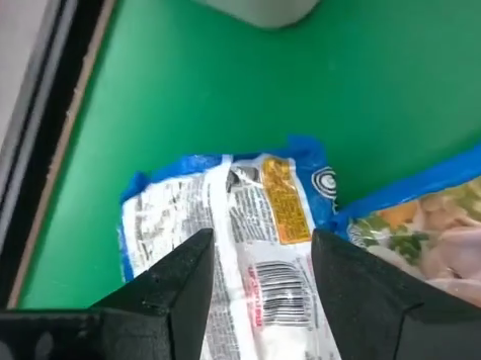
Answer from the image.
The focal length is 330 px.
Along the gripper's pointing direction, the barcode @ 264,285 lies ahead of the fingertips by 0.9 inches.
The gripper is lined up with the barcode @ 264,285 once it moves 0.1 inches to the right and 1.4 inches down.
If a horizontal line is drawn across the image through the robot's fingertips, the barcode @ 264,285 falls below it.
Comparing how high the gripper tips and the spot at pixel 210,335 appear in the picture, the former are higher.
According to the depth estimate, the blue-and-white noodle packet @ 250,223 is 5.7 inches from the camera.
